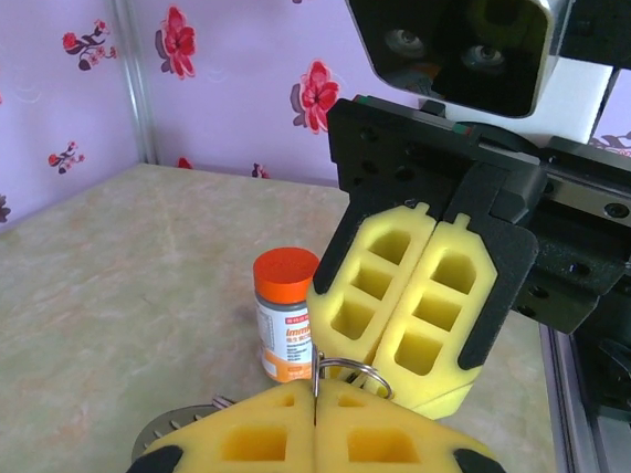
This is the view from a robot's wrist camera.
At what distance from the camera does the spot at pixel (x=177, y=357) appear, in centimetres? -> 39.6 centimetres
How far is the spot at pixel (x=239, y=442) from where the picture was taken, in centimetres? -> 7.1 centimetres
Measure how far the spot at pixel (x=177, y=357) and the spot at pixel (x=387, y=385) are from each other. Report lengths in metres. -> 0.331 metres
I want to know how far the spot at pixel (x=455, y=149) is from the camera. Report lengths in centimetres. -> 12.8 centimetres
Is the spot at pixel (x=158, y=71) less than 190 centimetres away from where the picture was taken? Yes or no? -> Yes
